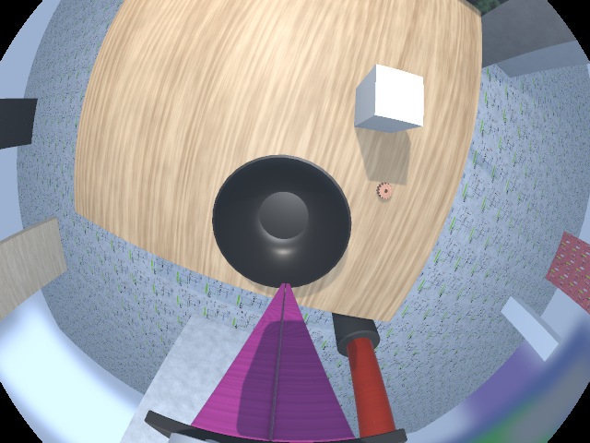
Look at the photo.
Measure the gear seen at (384, 193) to the bowl seen at (281, 221), straight line. I need it in meters. No need to be exact. Number only.
=> 0.15
For the block seen at (389, 101) and the surface at (469, 112), which is farther from the camera?
=> surface at (469, 112)
What distance separates the bowl seen at (281, 221) from the camera, in meters? No need to be exact. Number only.
=> 0.30
Tell me how far into the scene the surface at (337, 395) sits, measured from the camera. I need it in meters. No need to be exact. Number only.
=> 1.65
Find the distance between the surface at (418, 45) and the camera. I need it in meters. No need to be exact. Number only.
=> 0.21
The block seen at (389, 101) is how far from the surface at (418, 45), in meters? No need to be exact. Number only.
=> 0.19
